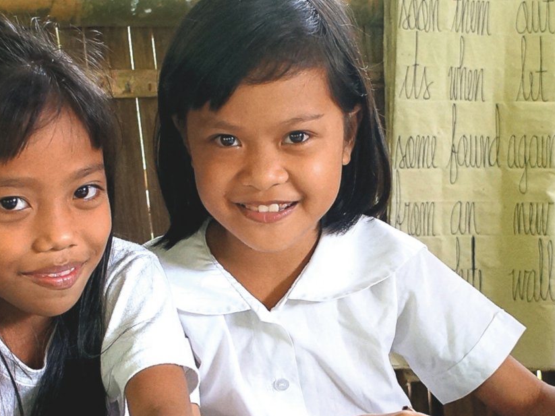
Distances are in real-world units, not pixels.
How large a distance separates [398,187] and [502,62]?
0.38 m

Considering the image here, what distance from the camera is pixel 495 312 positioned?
65.6 inches

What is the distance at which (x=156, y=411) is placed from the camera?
121 cm

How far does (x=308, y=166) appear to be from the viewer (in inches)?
55.7

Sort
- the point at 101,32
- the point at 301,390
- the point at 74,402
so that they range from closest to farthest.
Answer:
1. the point at 74,402
2. the point at 301,390
3. the point at 101,32

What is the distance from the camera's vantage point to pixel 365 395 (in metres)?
1.63

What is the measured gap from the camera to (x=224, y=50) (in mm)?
1380

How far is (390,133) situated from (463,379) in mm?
800

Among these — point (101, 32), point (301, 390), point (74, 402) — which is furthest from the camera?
point (101, 32)

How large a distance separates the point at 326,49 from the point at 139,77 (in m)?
1.14

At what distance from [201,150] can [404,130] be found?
3.08 feet

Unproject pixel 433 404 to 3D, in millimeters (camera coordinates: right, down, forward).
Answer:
(472, 593, 2867)

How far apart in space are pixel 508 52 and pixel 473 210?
1.24ft

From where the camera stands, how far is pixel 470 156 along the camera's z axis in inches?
91.9

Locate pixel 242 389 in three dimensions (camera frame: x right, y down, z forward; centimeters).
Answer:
(-6, 30, 154)

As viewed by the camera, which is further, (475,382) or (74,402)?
(475,382)

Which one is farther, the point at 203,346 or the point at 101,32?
the point at 101,32

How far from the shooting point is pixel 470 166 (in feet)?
7.67

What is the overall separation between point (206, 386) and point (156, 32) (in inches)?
49.1

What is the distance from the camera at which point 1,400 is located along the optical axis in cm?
129

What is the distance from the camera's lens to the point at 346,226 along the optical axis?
1655mm

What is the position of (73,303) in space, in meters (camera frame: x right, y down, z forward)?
(-0.29, 0.13, 1.32)
